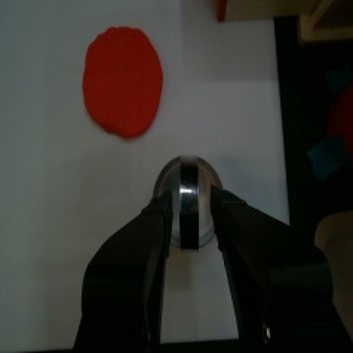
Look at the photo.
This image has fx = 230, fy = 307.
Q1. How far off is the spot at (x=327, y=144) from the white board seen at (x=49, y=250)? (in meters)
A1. 0.266 m.

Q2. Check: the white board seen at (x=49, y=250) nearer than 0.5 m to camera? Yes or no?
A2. Yes.

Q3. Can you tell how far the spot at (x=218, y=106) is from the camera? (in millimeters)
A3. 217 mm.

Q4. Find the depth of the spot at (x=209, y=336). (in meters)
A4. 0.206 m.

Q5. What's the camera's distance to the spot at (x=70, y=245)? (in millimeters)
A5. 217 mm.

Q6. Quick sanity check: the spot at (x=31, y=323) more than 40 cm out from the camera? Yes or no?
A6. No.

